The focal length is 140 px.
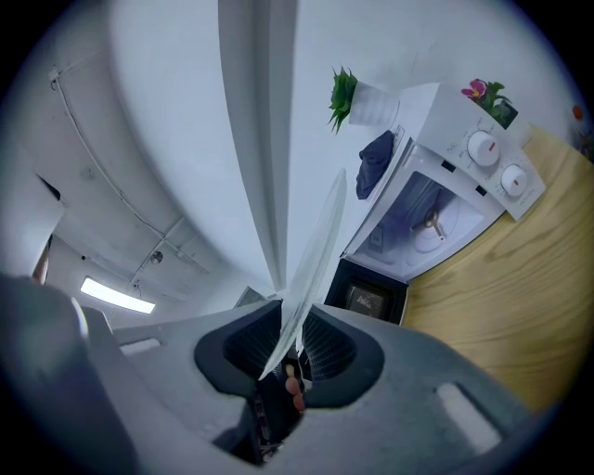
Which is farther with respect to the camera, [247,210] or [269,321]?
[247,210]

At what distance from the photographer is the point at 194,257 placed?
7.770ft

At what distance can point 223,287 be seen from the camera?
289.1 centimetres

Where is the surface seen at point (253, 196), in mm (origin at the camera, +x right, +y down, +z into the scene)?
(-227, -210, 726)

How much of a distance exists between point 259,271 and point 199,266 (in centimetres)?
169.7

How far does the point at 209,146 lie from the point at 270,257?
1138 mm

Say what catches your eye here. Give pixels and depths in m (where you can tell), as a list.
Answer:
- dark cloth [376, 159]: 0.193 m
- potted plant [345, 94]

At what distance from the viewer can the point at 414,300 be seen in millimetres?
307

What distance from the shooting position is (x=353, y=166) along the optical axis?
1.577 feet

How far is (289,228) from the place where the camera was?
1017mm

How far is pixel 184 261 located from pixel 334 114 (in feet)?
10.162

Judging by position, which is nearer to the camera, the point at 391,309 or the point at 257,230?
the point at 391,309

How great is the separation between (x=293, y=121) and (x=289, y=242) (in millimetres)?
884

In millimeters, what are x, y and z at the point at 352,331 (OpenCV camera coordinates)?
(29, 49, 60)

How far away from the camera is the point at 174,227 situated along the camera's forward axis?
172.6 centimetres

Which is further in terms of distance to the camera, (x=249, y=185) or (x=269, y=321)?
(x=249, y=185)

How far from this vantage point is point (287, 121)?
0.446 m

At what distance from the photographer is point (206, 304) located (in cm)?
268.8
